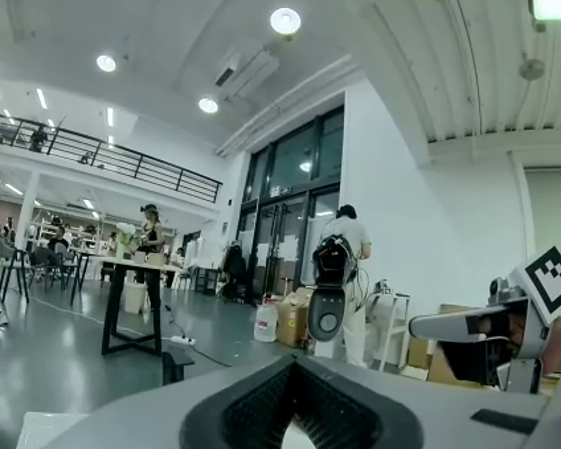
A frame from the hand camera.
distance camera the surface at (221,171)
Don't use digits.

six hundred ninety-three centimetres

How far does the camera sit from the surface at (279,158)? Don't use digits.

five hundred forty-seven centimetres

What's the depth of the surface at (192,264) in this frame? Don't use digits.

five hundred ninety-nine centimetres

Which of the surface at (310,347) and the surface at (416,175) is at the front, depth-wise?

the surface at (310,347)

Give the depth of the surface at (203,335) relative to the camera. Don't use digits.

one hundred ninety-eight centimetres

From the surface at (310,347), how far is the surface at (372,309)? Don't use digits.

eighty-one centimetres

